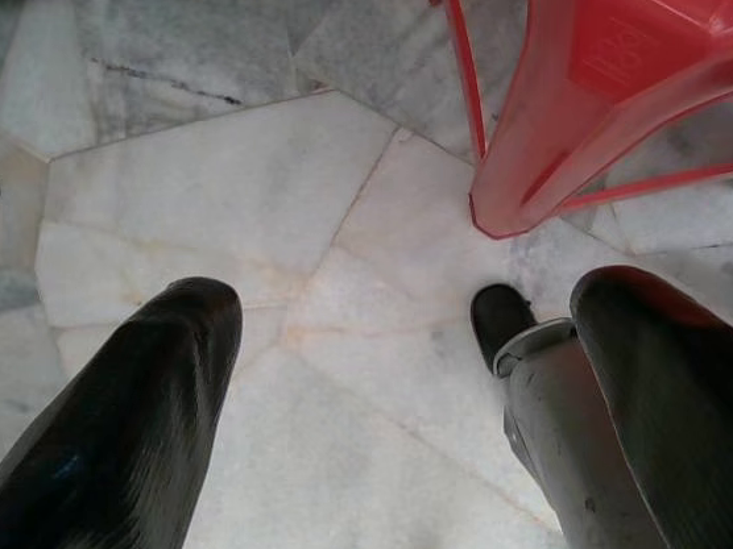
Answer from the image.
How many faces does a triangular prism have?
Five faces
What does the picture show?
A gripper's dark fingers are held over a pale, irregularly tiled stone floor, with a red plastic piece, probably a stool, at the upper right.
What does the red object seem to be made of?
Molded plastic
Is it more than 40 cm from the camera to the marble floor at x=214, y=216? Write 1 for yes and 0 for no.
1
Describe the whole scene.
The camera looks down at a pale stone floor made of irregular, angular slabs. Two dark gripper fingers come in from the lower left and lower right, with a grey part ending in a black tip beside the right one. Part of a red plastic object with legs, possibly a stool, stands at the upper right.
